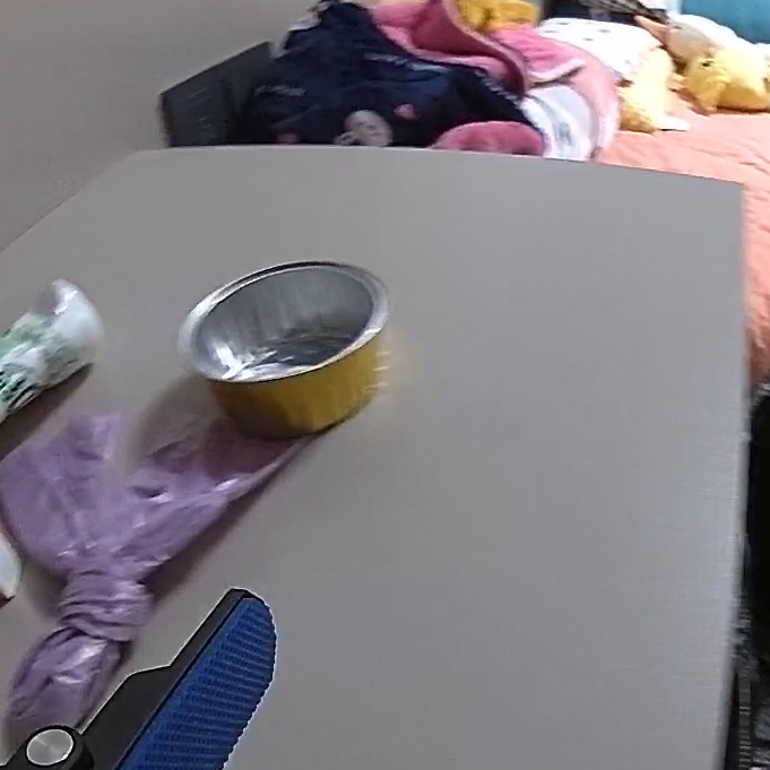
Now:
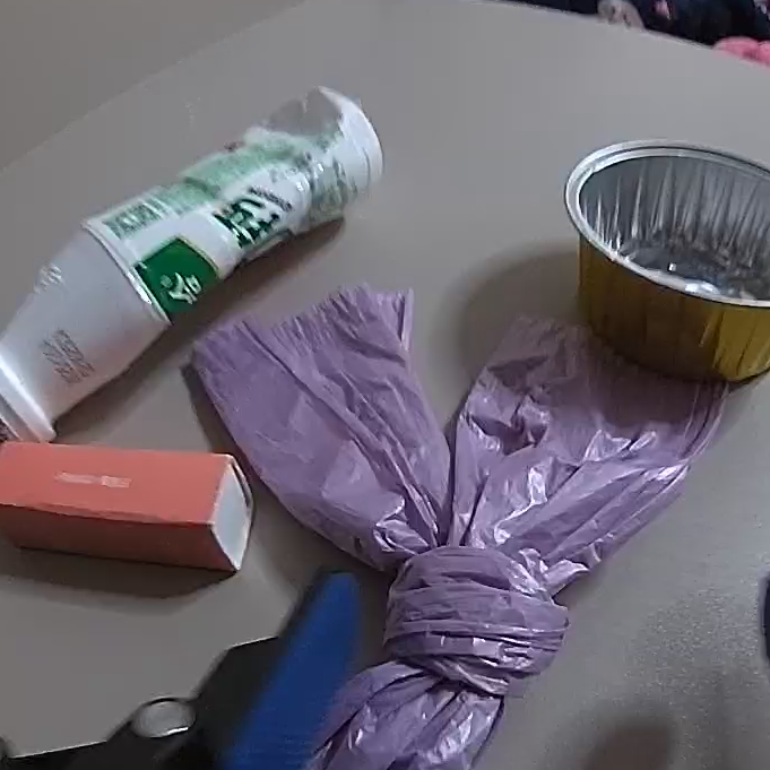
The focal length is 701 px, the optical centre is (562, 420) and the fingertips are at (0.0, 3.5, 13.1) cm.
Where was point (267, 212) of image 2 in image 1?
[17, 377]
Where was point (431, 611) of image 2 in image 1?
[70, 592]
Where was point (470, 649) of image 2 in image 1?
[84, 610]
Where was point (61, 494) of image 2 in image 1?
out of view
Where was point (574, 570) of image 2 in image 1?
[153, 563]
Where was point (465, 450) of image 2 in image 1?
[120, 506]
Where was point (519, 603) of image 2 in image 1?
[110, 583]
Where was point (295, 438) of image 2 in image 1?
[36, 514]
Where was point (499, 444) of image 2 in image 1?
[140, 499]
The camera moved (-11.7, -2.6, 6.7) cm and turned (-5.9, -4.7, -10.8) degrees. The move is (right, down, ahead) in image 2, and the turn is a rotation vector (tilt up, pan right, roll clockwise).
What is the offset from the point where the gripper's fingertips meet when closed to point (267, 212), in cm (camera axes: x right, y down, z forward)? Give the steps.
Match in image 1: (17, 377)
Lens distortion: too large to triangulate
Depth by eye ≈ 16.6 cm
Right of the camera ≈ -7.7 cm
Down from the camera ≈ -5.5 cm
From the fingertips = (right, down, depth) - fingertips = (-7.7, -5.5, 16.6) - (0.0, 3.5, 13.1) = (-7.7, -9.0, 3.5) cm
Would the fingertips close on that exact spot? no
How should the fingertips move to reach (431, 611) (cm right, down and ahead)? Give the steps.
Match in image 1: (70, 592)
Lens distortion: too large to triangulate
Depth by eye ≈ 11.6 cm
Right of the camera ≈ -2.3 cm
Down from the camera ≈ 3.3 cm
From the fingertips = (right, down, depth) - fingertips = (-2.3, 3.3, 11.6) - (0.0, 3.5, 13.1) = (-2.3, -0.2, -1.5) cm
Would the fingertips close on that exact spot? maybe
